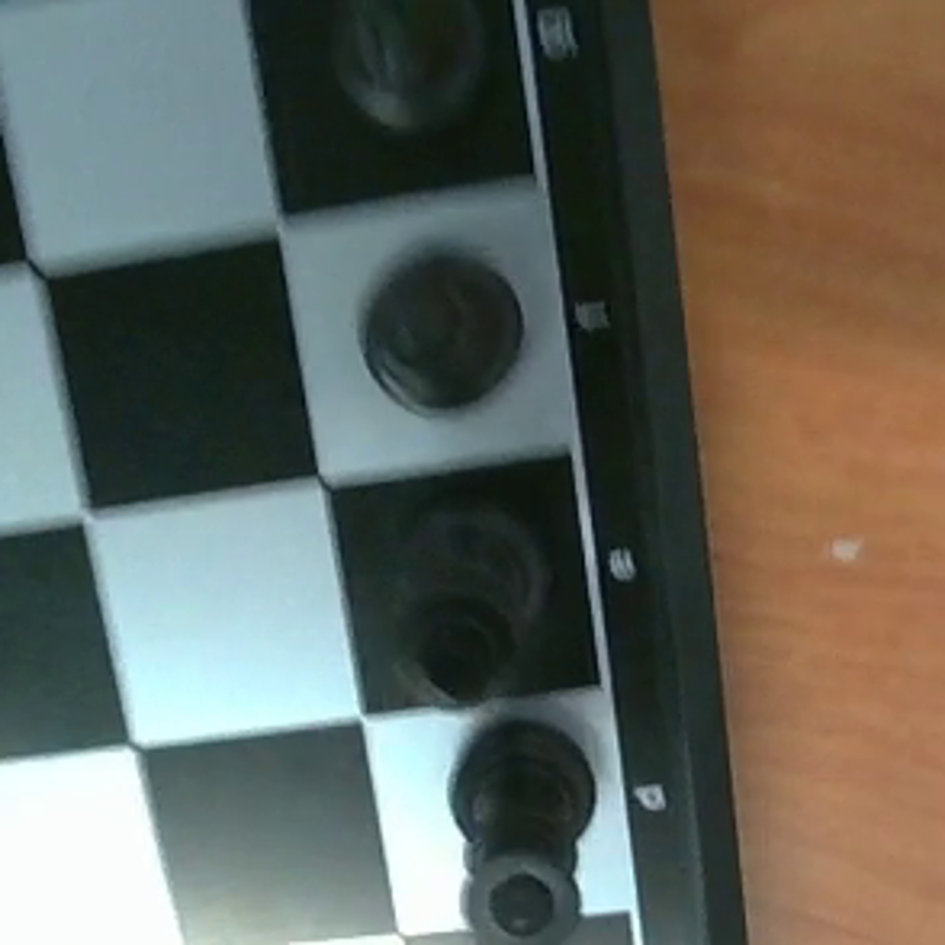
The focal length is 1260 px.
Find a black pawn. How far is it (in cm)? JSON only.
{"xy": [441, 332], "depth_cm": 15.0}
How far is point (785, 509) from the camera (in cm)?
17.4
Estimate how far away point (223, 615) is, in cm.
16.6
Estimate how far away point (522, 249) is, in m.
0.152
